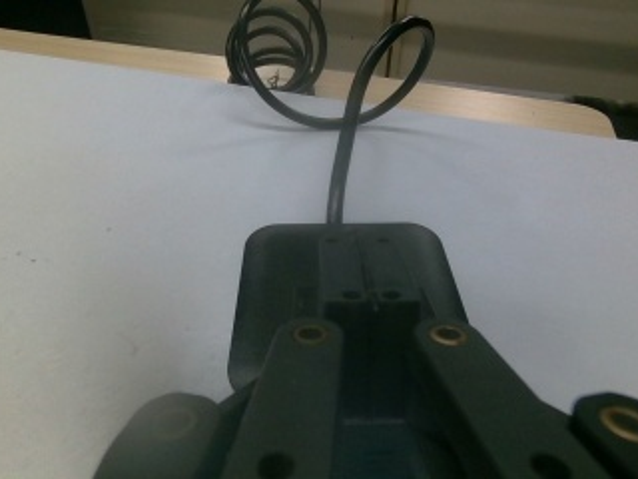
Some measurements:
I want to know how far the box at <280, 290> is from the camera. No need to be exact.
9 centimetres
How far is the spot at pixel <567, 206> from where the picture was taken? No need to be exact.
24 centimetres
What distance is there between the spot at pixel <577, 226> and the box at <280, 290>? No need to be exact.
20 centimetres
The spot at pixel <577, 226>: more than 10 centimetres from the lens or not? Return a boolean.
True
